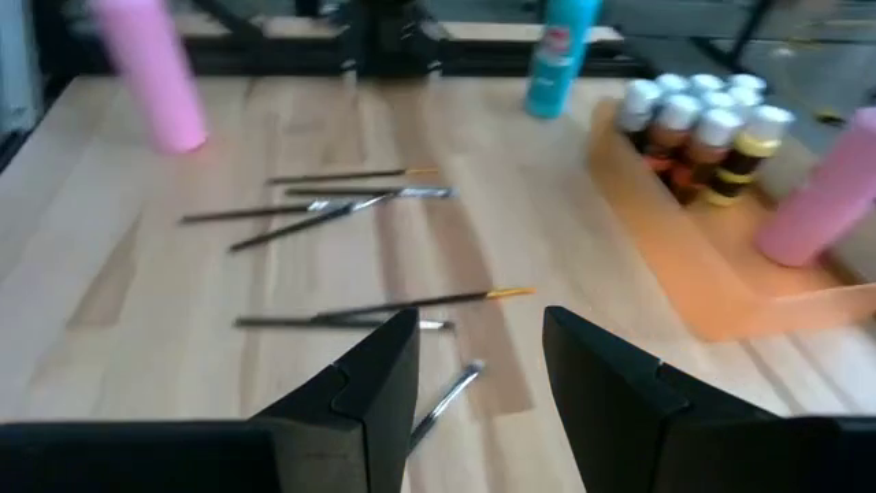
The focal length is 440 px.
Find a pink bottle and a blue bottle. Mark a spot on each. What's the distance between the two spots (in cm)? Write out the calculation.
Pink bottle: at (141, 40), depth ≈ 34.8 cm
Blue bottle: at (557, 56), depth ≈ 48.0 cm
Offset across the image ≈ 36.5 cm
Depth offset = 48.0 − 34.8 = 13.2 cm
Straight-line distance = √(offset across the image² + depth offset²) = √(36.5² + 13.2²) = 38.8 cm
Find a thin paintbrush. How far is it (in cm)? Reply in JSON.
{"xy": [500, 293], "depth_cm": 34.9}
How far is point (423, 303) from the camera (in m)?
0.334
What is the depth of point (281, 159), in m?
0.434
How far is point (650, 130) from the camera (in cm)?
41.6
